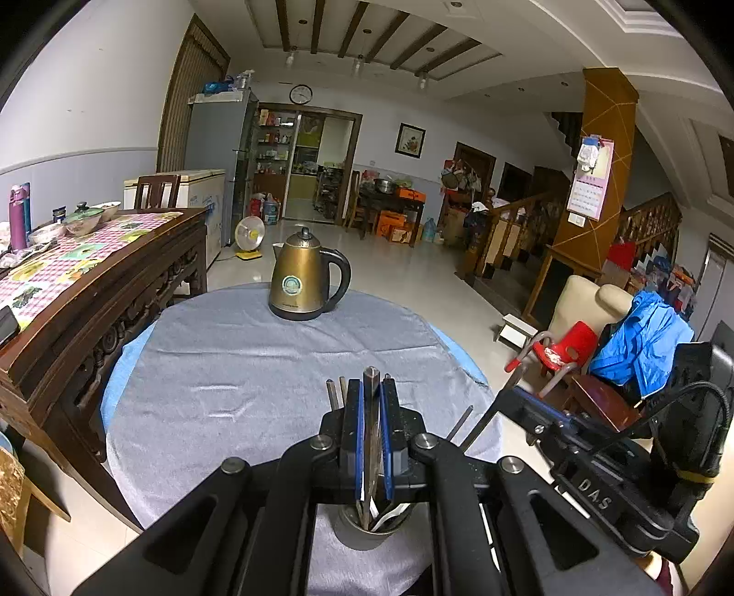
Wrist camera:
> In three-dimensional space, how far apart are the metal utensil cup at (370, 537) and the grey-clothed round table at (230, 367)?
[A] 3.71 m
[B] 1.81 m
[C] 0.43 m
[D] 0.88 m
[C]
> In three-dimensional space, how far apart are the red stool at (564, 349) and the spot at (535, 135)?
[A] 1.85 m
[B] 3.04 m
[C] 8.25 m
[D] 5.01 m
[D]
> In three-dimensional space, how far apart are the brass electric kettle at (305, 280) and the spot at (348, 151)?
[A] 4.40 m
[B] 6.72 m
[A]
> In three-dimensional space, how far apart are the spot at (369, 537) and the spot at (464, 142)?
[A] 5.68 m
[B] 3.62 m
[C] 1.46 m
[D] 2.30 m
[A]
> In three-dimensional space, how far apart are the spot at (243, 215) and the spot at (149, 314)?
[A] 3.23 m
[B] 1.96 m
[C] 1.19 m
[A]
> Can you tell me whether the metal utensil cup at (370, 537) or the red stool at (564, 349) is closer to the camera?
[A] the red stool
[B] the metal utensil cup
[B]
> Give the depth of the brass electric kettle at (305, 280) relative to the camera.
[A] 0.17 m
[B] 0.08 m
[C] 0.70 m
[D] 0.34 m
[C]
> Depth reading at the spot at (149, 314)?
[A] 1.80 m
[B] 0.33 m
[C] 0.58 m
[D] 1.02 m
[C]
